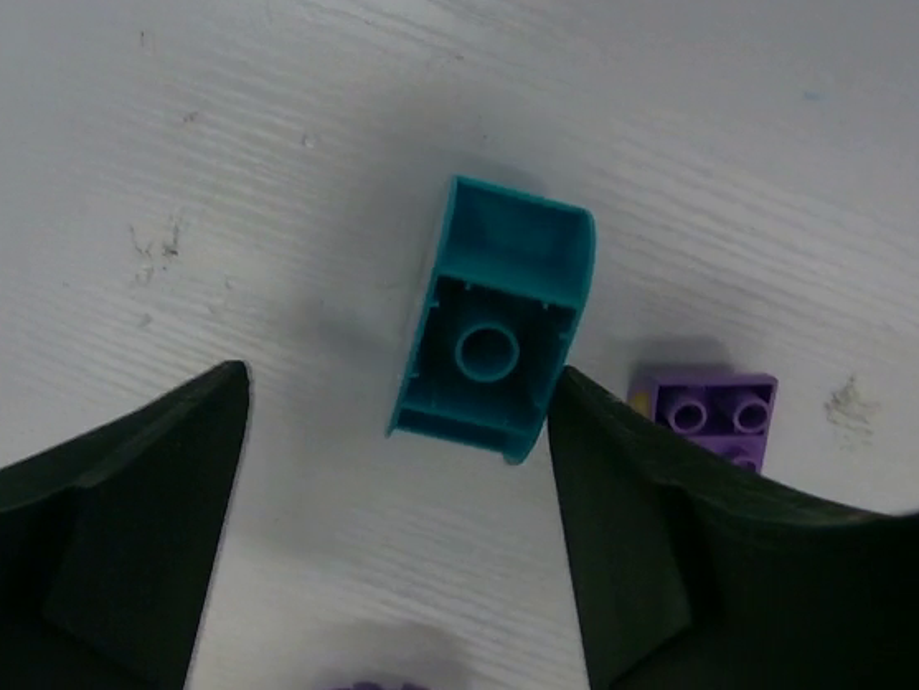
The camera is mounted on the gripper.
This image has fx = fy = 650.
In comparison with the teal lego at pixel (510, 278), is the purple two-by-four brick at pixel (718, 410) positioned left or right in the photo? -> right
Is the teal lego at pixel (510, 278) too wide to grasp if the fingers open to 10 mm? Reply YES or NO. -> YES
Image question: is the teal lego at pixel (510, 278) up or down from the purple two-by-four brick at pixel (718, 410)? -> up
